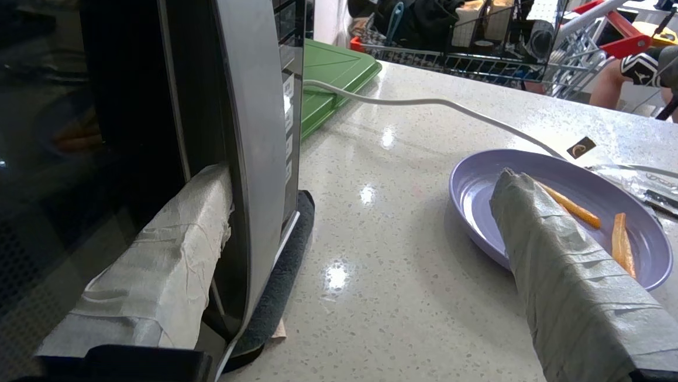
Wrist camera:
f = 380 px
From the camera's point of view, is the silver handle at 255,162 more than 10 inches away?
no
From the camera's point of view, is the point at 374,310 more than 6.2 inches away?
yes
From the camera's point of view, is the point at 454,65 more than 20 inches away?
yes
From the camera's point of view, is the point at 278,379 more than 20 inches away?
no
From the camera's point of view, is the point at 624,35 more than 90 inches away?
no
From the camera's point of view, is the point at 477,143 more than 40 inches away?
no
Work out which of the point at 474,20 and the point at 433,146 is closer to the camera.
point at 433,146
